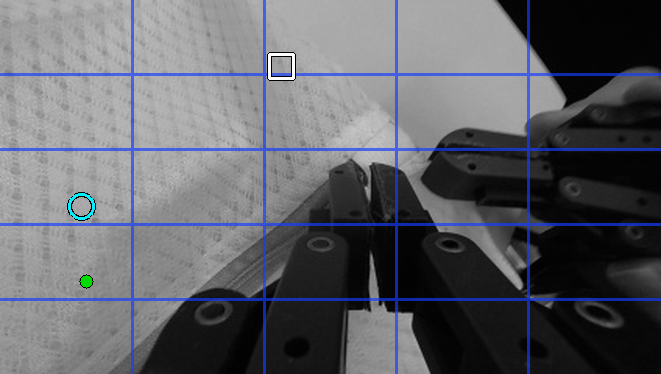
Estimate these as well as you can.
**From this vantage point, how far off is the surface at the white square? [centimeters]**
approx. 15.0 centimeters

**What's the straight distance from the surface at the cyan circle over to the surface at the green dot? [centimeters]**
approx. 2.0 centimeters

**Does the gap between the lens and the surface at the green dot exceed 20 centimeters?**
no

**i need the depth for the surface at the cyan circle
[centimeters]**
approx. 9.3 centimeters

